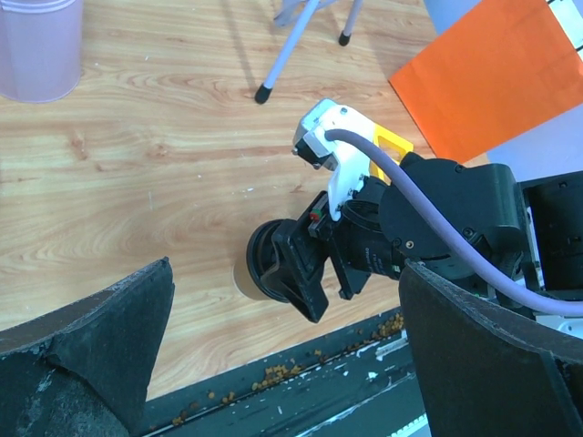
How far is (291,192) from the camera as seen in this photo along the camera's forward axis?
0.56 meters

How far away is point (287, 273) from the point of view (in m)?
0.34

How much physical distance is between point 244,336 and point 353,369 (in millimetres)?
163

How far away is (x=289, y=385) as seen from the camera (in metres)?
0.47

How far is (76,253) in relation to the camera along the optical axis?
0.40 metres

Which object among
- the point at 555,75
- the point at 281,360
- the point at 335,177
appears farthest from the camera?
the point at 555,75

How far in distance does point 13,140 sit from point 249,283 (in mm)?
293

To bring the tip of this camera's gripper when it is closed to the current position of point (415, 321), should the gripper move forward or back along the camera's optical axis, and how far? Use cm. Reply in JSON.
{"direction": "back", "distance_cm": 2.0}

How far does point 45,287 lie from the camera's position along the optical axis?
38.2cm

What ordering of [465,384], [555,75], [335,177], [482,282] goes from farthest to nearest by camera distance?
[555,75], [335,177], [482,282], [465,384]

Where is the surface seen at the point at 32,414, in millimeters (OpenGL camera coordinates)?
(-44, -34, -66)

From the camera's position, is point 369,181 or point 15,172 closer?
point 369,181

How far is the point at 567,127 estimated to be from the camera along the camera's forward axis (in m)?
0.76

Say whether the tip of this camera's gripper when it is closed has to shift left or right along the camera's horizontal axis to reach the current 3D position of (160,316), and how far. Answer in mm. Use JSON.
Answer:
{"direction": "left", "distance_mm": 43}

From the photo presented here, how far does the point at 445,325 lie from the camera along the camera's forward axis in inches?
4.19

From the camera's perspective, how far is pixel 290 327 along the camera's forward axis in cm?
49.7

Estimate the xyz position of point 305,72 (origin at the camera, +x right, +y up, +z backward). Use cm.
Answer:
(2.3, 24.2, -65.5)

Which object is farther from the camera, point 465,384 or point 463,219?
point 463,219

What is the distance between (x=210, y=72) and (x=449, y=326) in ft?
1.77

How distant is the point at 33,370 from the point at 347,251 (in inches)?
10.13

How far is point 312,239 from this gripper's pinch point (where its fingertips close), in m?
0.16

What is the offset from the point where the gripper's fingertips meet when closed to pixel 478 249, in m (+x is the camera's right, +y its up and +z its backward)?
(0.099, 0.003, -0.054)

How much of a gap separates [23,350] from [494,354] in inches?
3.54

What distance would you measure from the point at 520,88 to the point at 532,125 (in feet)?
0.20

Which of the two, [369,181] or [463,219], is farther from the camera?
[369,181]

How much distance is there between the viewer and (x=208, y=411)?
1.418 ft

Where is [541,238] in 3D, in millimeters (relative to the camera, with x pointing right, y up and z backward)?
(153, -13, -239)
